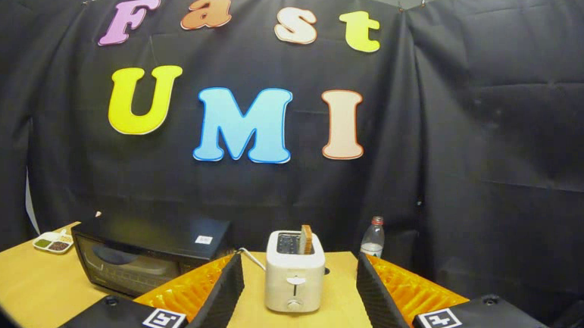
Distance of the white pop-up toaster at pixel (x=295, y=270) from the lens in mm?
412

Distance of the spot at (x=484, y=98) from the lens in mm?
589

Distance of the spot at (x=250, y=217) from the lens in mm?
839

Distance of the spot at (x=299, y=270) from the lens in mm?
412

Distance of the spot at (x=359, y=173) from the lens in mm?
891

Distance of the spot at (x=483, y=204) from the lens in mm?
580

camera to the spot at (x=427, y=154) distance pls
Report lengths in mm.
801

